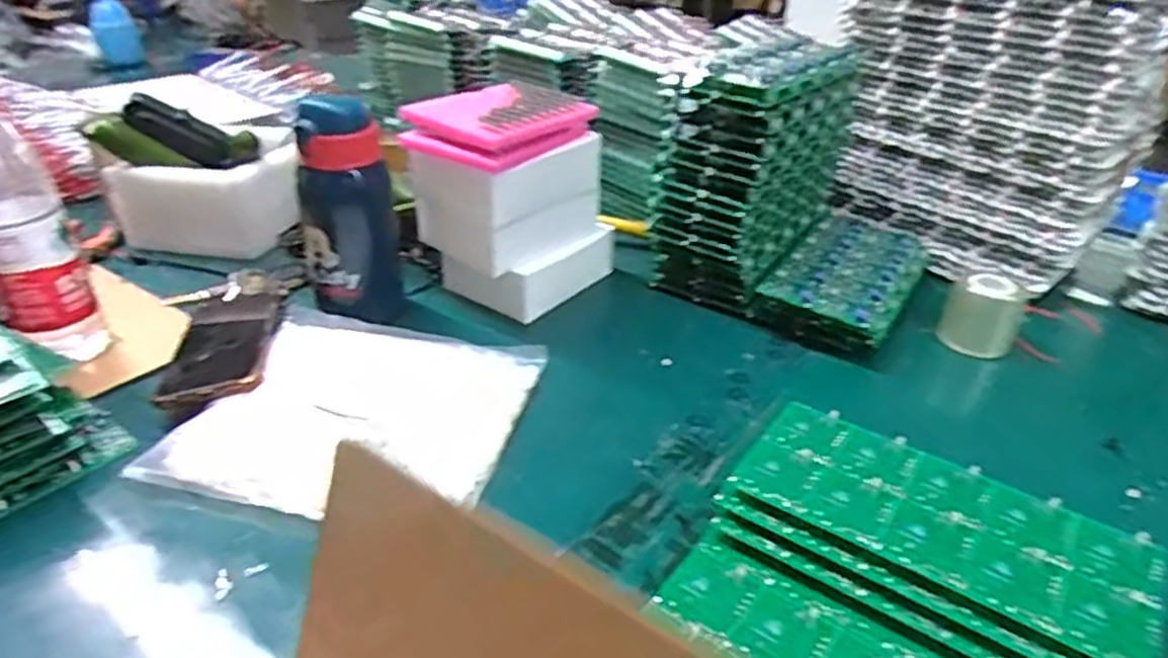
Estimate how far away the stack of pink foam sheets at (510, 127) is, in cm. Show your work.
Opposite edges: (406, 149), (597, 108)
True span: about 17.8 cm
Span in the image = sqrt((597 - 406)^2 + (149 - 108)^2) = 195 px
Focal length: about 750 px
Depth = focal length * true span / span in the image = 750 * 17.8 / 195 = 68.5 cm
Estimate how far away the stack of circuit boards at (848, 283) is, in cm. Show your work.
Opposite edges: (782, 260), (902, 311)
True span: about 13.2 cm
Span in the image = sqrt((902 - 782)^2 + (311 - 260)^2) = 130 px
Depth = focal length * true span / span in the image = 750 * 13.2 / 130 = 76.2 cm
